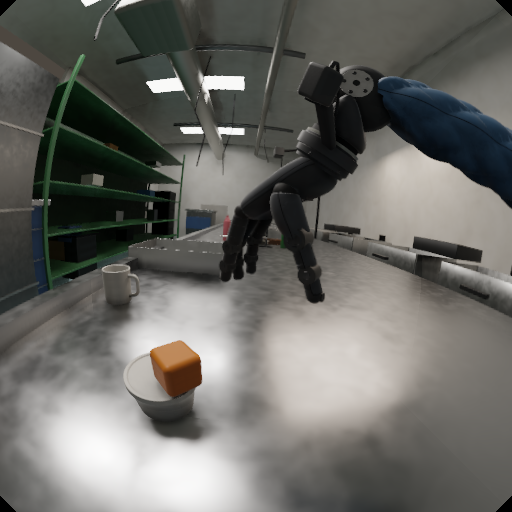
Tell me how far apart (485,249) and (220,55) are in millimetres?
4897

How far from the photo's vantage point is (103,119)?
7.923ft

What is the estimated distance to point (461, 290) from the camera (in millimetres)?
1001

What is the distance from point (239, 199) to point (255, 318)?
817.8 centimetres

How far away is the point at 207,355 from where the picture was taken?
37.3 centimetres

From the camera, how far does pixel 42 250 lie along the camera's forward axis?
147.6cm

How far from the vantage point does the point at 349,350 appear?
0.412 metres

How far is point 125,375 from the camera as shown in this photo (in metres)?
0.209

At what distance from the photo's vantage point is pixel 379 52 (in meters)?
1.816

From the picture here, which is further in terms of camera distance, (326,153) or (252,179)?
(252,179)

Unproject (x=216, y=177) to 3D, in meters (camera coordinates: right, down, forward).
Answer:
(-1.607, -3.194, 8.100)

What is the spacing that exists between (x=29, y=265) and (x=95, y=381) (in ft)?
6.689

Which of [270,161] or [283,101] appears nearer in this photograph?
[283,101]

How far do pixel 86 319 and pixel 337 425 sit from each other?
0.578 m

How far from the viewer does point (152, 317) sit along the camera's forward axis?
1.588ft

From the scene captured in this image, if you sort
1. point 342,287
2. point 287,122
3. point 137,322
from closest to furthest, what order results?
point 137,322 < point 342,287 < point 287,122

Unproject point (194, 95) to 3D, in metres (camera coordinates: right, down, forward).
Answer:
(-1.159, -3.023, 3.063)

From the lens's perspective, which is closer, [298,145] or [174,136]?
[298,145]

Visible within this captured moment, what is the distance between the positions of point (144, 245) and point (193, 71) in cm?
317.1

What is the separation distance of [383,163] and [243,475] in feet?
14.795

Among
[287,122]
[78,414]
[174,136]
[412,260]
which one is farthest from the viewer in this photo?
[174,136]

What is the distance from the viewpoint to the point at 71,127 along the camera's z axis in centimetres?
233.1

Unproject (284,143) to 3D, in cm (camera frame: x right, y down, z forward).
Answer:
(110.2, -435.0, 733.6)
